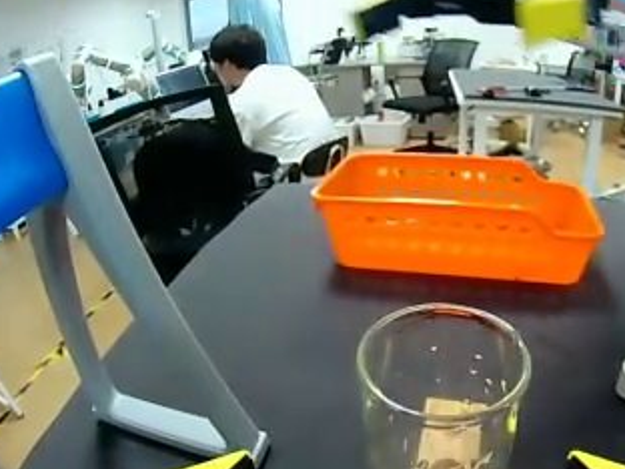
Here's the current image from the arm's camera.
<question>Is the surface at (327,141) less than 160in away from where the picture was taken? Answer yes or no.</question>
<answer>Yes</answer>
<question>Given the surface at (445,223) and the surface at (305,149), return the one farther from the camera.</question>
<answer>The surface at (305,149)</answer>
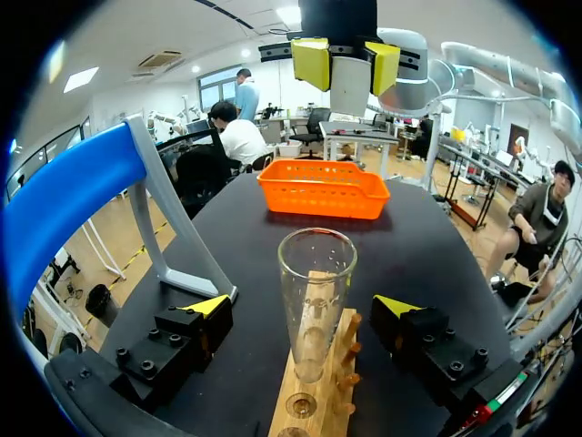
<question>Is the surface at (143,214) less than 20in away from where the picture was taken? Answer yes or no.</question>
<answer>Yes</answer>
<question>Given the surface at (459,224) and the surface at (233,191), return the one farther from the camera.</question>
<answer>The surface at (459,224)</answer>
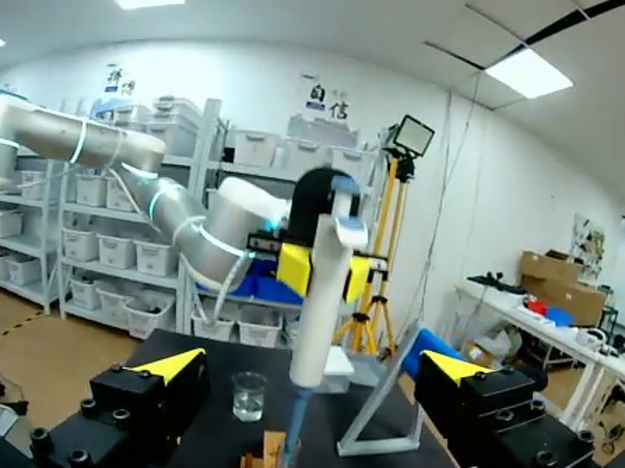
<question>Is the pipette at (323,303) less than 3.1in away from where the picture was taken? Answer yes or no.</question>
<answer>No</answer>
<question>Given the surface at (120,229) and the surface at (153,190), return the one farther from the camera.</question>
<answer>The surface at (120,229)</answer>
